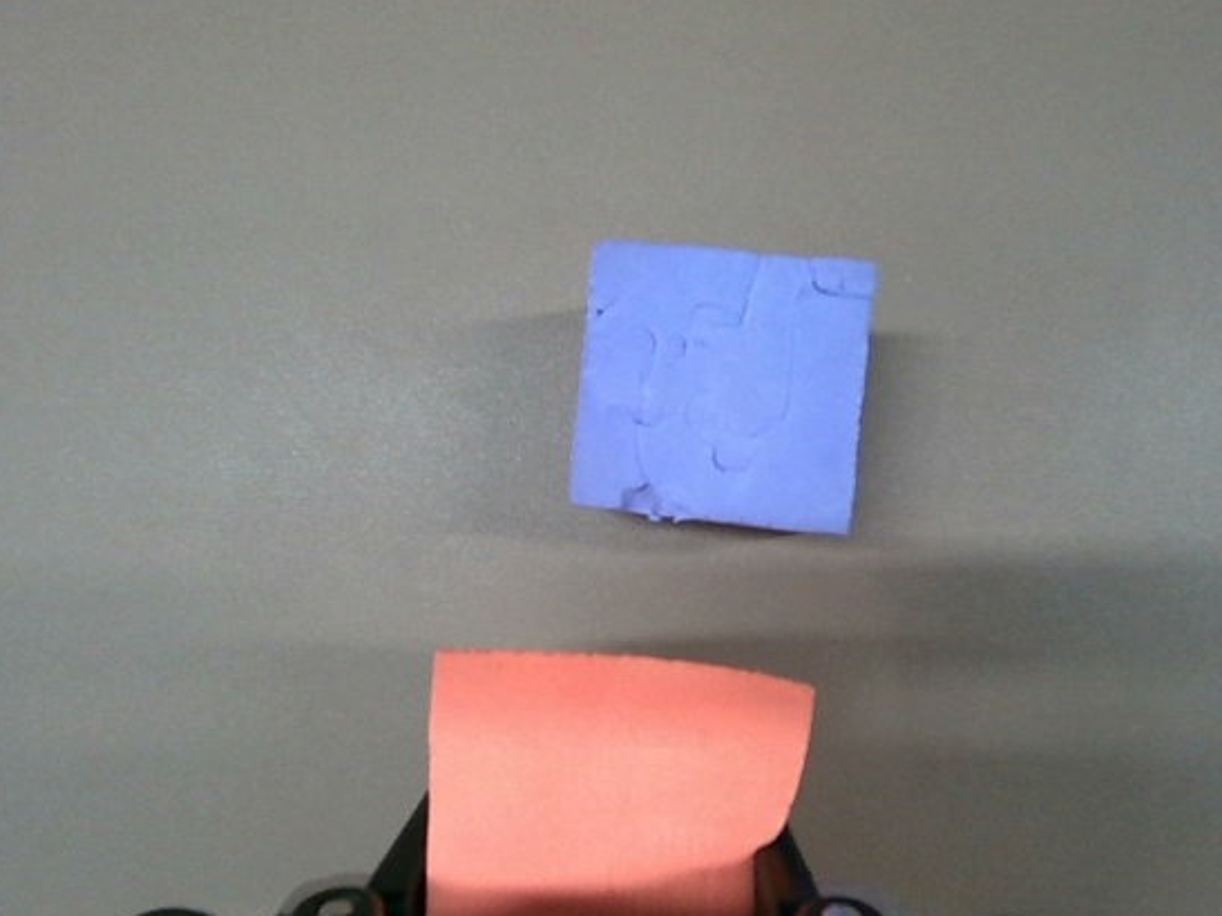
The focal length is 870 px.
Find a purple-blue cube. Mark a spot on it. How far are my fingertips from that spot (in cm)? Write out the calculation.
Where the fingertips would meet: pixel (602, 868), depth ≈ 16.4 cm
Purple-blue cube: pixel (727, 354), depth ≈ 18.6 cm
Ahead = object depth - fingertip depth = 18.6 - 16.4 = 2.2 cm
Right of the fingertips ≈ 2.5 cm
Down from the fingertips ≈ -10.2 cm
Total distance = √(ahead² + right² + down²) = √(2.2² + 2.5² + (-10.2)²) = 10.7 cm
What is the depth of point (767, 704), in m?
0.135
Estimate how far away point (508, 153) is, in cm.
24.5
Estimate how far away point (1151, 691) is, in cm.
24.0
